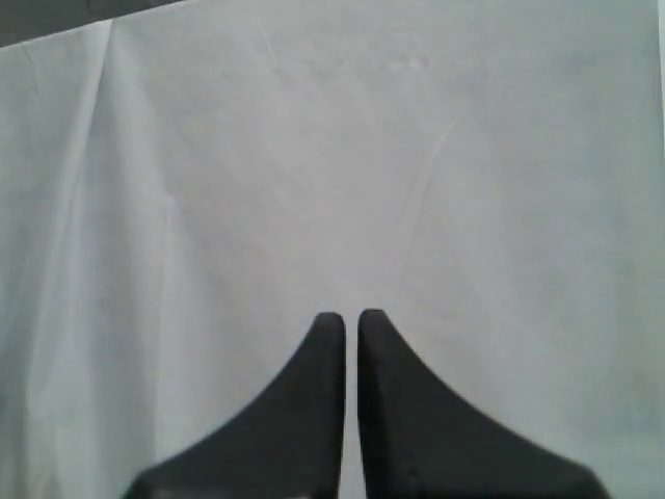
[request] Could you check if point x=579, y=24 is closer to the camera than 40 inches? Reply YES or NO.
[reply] YES
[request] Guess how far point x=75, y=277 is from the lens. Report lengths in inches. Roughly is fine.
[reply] roughly 32 inches
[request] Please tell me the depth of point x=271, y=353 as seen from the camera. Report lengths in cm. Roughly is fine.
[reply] roughly 72 centimeters
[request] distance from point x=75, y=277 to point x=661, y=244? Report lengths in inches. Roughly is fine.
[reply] roughly 32 inches
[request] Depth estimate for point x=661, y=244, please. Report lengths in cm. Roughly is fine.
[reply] roughly 63 centimeters
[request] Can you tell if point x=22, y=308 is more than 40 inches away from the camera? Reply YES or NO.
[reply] NO
